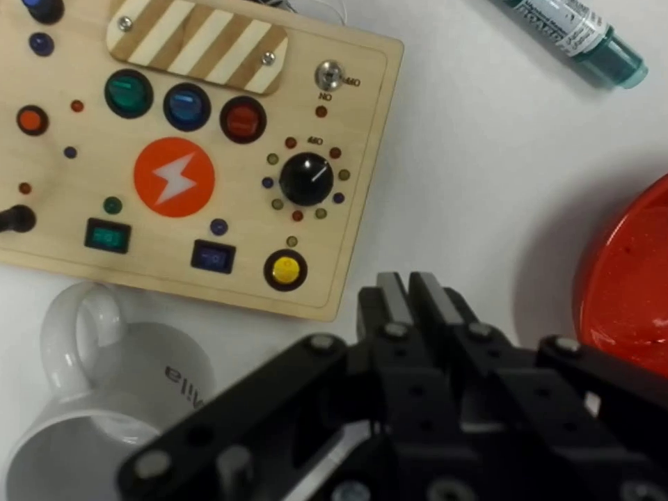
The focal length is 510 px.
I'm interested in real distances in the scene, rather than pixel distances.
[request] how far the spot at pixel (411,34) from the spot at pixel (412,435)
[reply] 9.6 inches
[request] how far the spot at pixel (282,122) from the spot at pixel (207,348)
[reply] 5.5 inches
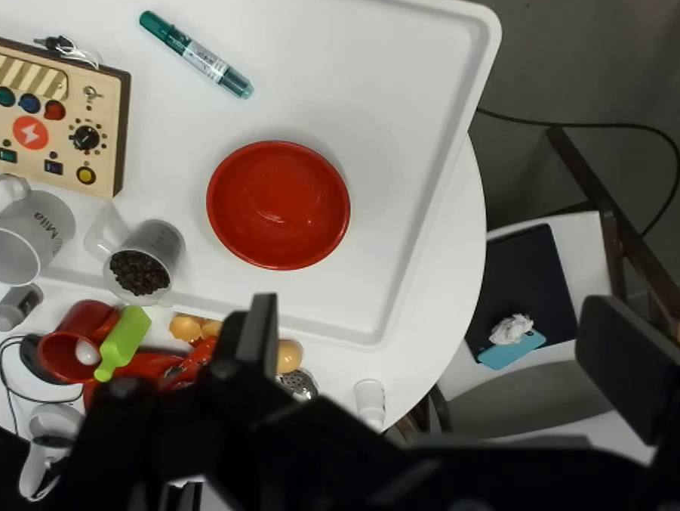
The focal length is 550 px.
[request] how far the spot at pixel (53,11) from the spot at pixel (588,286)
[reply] 38.9 inches
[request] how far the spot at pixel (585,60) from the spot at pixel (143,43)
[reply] 45.1 inches
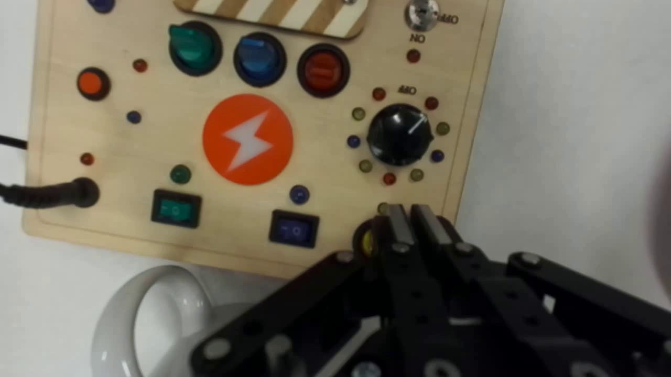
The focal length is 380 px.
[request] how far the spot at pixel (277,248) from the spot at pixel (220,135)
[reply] 2.2 inches
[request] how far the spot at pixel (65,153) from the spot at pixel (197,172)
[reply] 2.3 inches
